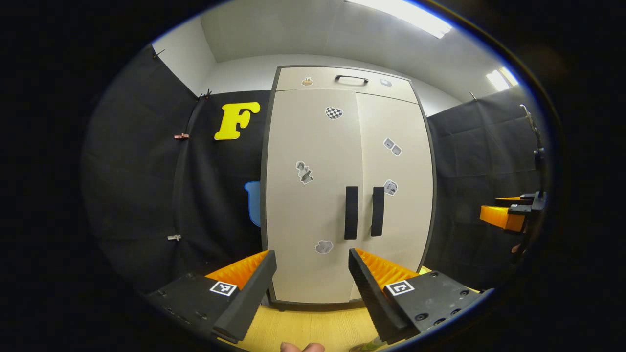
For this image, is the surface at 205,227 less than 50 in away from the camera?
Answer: yes
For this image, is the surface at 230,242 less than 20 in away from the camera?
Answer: no
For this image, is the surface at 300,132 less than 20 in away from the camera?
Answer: yes
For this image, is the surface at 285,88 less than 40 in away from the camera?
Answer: yes
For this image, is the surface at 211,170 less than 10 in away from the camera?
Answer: no
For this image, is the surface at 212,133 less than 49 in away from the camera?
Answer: yes
